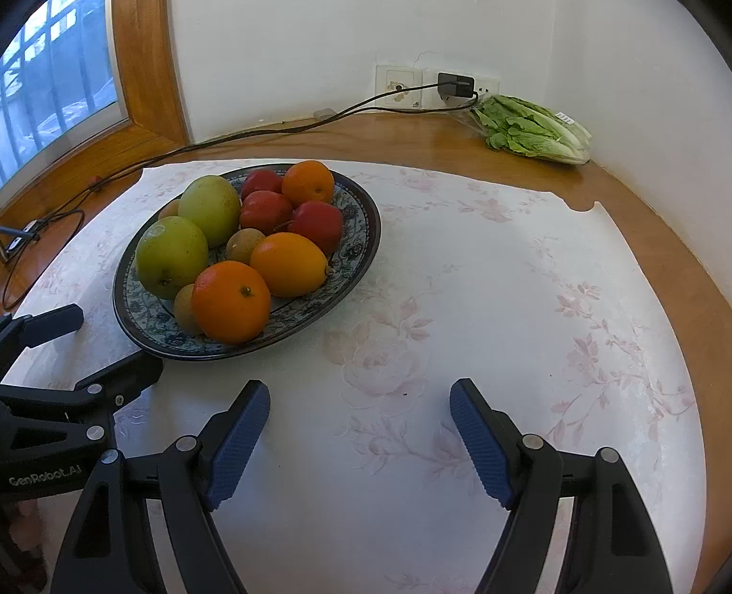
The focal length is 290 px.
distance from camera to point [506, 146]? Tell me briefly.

In this image, the depth of point [506, 146] is roughly 355 mm.

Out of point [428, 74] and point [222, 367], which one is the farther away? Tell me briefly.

Of point [428, 74] and point [222, 367], the more distant from the viewpoint is point [428, 74].

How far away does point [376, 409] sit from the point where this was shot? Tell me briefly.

Seen from the camera, point [376, 409] lies at a depth of 115 mm.

